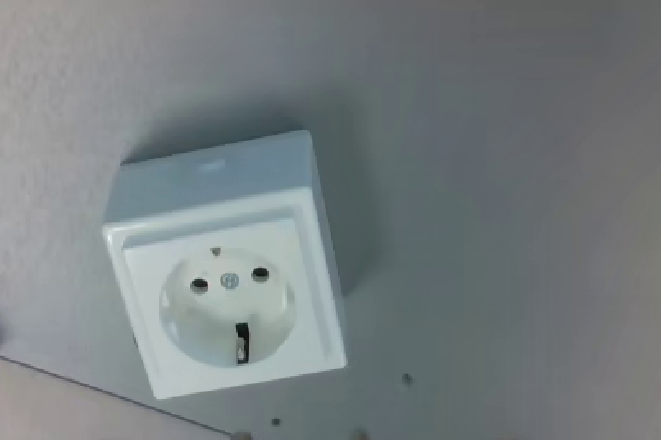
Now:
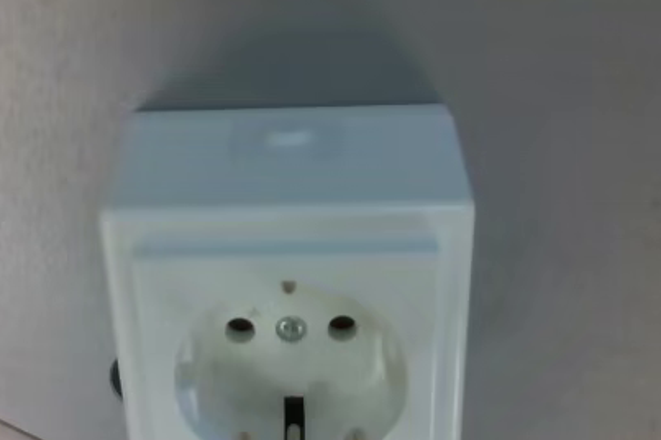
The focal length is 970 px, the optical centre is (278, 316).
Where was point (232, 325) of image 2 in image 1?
[194, 284]
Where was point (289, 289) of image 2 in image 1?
[216, 253]
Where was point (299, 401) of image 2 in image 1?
[244, 326]
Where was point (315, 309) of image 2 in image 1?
[241, 265]
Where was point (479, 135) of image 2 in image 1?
[332, 145]
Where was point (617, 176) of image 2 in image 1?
[424, 156]
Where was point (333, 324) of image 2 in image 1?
[254, 273]
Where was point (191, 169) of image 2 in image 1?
[152, 195]
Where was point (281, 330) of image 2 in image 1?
[224, 282]
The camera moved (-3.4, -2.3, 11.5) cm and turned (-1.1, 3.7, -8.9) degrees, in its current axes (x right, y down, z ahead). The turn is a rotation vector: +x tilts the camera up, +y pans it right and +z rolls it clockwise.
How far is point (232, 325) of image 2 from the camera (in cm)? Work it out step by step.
Same point in image 1: (194, 284)
Lens distortion: small
Corrected for the turn = (194, 284) rotated by (1.1, -3.7, 8.9) degrees = (138, 247)
Parallax in x = 138 − 232 = -94 px
Pixels from centre = 138 − 278 = -140 px
Depth = (focal length × move right − pixels from centre × move ahead) / parallax = (970 × (-3.4) − (-140) × 11.5) / (-94) = (-3298 − (-1610)) / (-94) = -1688 / (-94) = 18.0 cm
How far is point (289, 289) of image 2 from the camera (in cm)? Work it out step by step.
Same point in image 1: (216, 253)
Lens distortion: small
Corrected for the turn = (216, 253) rotated by (1.1, -3.7, 8.9) degrees = (165, 220)
Parallax in x = 165 − 289 = -124 px
Pixels from centre = 165 − 278 = -113 px
Depth = (focal length × move right − pixels from centre × move ahead) / parallax = (970 × (-3.4) − (-113) × 11.5) / (-124) = (-3298 − (-1299.5)) / (-124) = -1998.5 / (-124) = 16.1 cm
